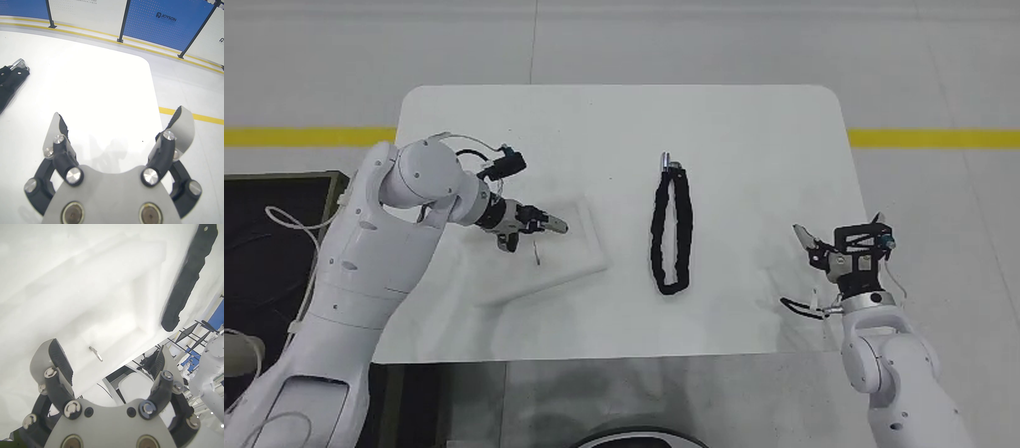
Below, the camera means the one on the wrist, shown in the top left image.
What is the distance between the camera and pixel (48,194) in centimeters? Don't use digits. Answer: seven centimetres
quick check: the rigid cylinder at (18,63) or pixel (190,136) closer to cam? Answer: pixel (190,136)
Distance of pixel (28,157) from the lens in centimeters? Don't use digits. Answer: eighteen centimetres
